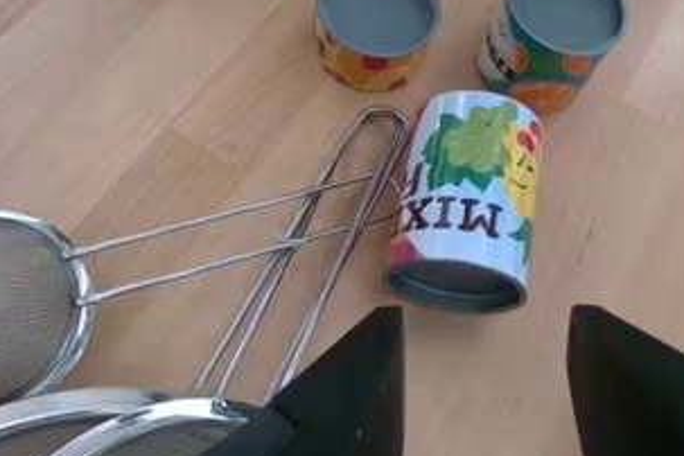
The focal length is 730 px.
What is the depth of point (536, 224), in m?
0.379
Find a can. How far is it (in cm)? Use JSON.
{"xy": [459, 260], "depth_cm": 29.4}
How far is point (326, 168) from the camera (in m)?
0.363
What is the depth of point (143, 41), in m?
0.373
